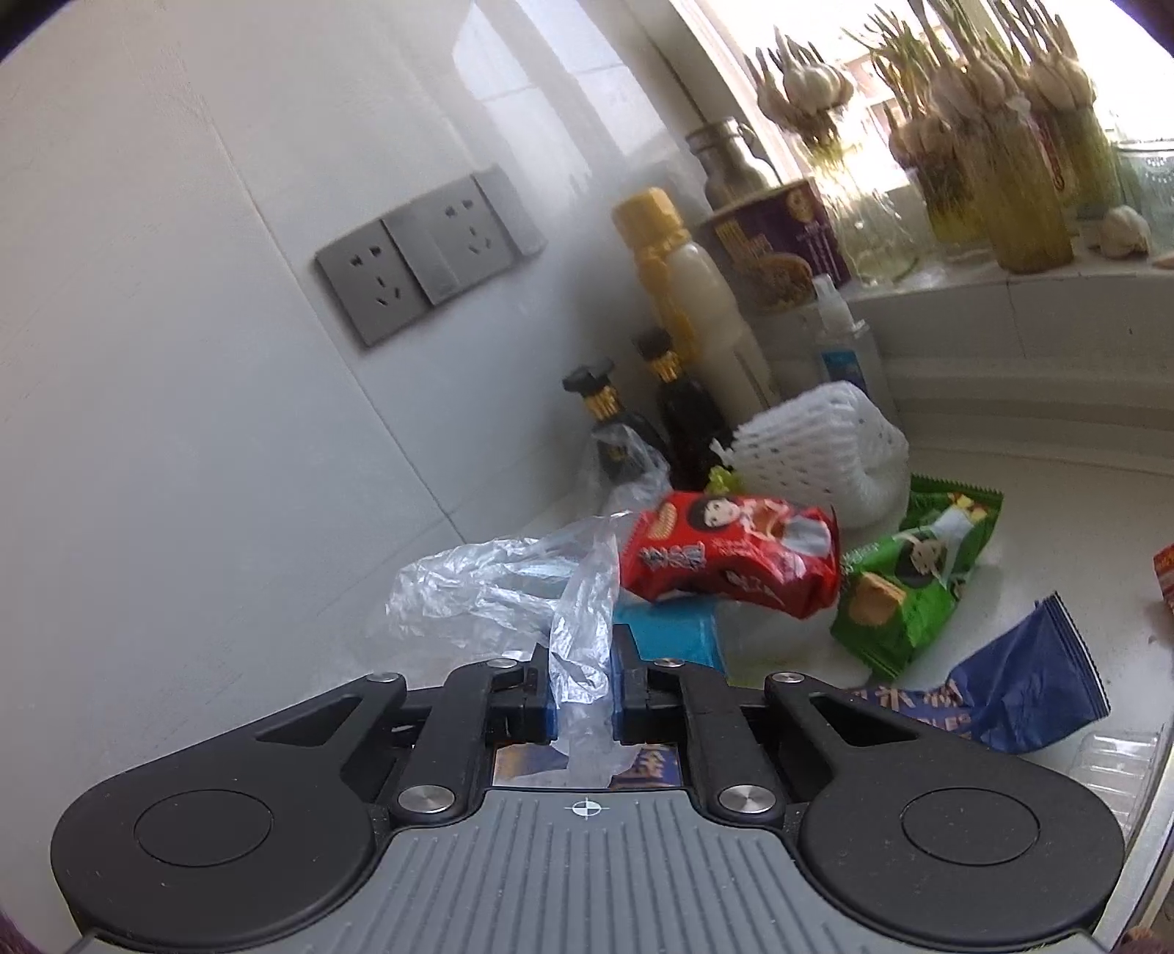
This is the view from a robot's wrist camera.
measured depth of the small red wrapper @ (764,551): 23.2 centimetres
estimated depth of the blue noodle wrapper @ (1033,687): 14.3 centimetres
width across the small red wrapper @ (764,551): 4.7 centimetres
